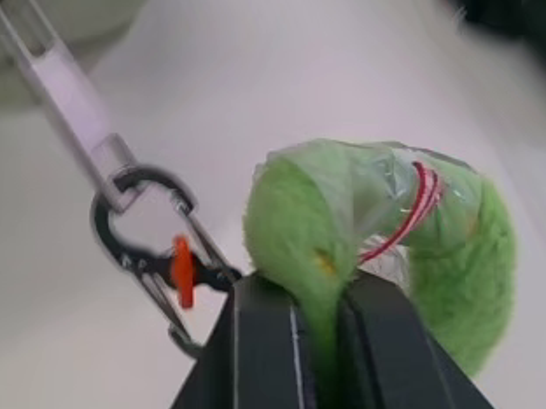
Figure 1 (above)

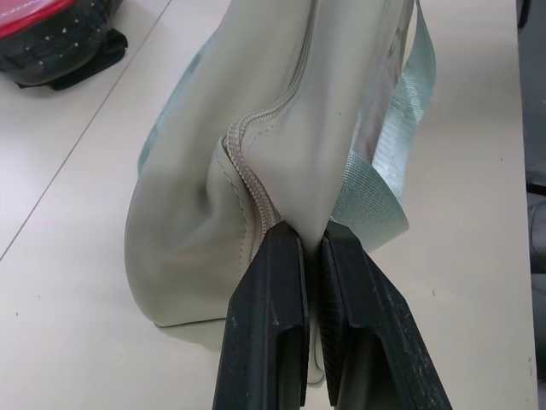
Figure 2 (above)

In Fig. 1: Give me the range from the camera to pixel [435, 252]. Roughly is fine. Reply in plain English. 111 mm, roughly.
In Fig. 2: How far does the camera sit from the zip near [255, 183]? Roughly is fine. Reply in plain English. Maybe 92 mm.
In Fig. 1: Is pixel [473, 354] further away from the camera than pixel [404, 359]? yes
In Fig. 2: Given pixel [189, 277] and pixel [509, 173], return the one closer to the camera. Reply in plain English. Looks like pixel [189, 277].
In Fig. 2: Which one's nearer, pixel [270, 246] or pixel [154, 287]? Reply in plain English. Looks like pixel [270, 246].
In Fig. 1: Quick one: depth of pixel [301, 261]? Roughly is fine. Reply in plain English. It's 82 mm away.
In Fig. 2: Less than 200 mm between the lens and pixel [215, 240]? yes
